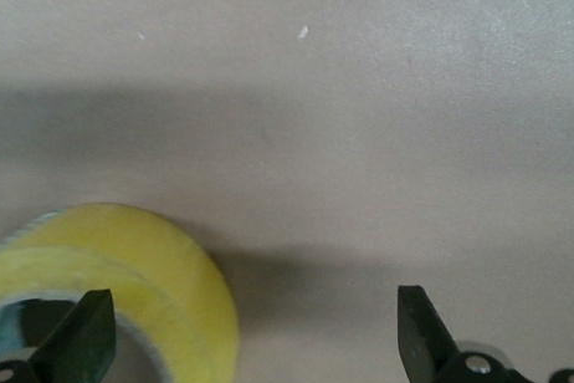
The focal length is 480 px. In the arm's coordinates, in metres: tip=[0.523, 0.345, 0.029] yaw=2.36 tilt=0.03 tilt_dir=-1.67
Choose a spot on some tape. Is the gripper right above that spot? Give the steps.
Tape: at (170, 294)
Going straight down, the gripper lands at: (262, 264)
Gap right in the picture ~ -0.027 m
Gap up in the picture ~ 0.004 m
Picture right, in the arm's axes = (cos(yaw), sin(yaw)) = (cos(2.36), sin(2.36)) = (-0.710, 0.704)
Picture up, in the arm's axes = (-sin(yaw), cos(yaw)) = (-0.704, -0.710)
Move = gap right * picture right + gap up * picture up = -0.027 * (-0.710, 0.704) + 0.004 * (-0.704, -0.710) = (0.016, -0.022) m
Goal = tip + move = (0.523, 0.345) + (0.016, -0.022) = (0.539, 0.323) m
Distance to move = sqrt(0.016**2 + (-0.022)**2) = 0.027 m
Lined up (within 0.02 m)? 0.027 >= 0.02, so no
